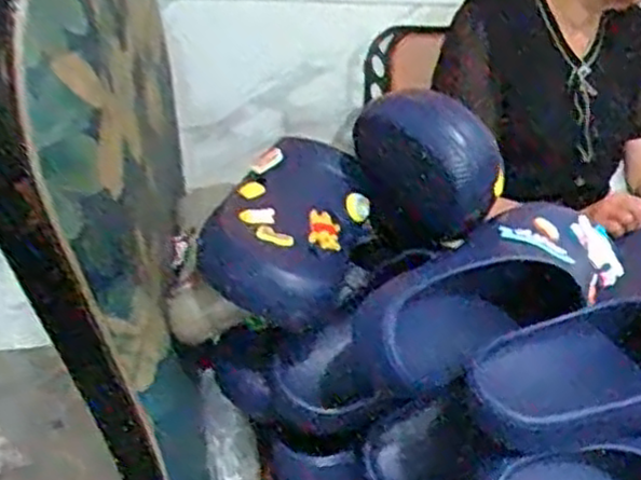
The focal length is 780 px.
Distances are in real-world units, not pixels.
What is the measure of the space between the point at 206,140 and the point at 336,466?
1185 millimetres

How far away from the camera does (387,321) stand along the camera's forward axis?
605 mm

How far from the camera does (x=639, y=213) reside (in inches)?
40.71

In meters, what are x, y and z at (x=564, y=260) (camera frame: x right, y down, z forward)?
(0.195, 0.015, 0.607)

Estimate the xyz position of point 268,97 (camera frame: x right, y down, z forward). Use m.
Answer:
(-0.101, -0.301, 1.806)

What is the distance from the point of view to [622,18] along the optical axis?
3.909 feet

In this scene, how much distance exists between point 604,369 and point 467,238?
0.163 metres

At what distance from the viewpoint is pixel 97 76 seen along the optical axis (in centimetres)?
53.5

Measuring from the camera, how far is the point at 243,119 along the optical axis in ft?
6.020

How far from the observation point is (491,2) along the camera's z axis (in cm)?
126.0

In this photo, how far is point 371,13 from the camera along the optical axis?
1.873 meters

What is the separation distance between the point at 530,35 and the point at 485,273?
2.632 feet

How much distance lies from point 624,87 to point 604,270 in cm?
69.5

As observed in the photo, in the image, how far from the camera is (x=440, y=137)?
624mm

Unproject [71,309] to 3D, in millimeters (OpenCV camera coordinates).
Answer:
(-168, 51, 583)

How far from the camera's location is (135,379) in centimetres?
65.4
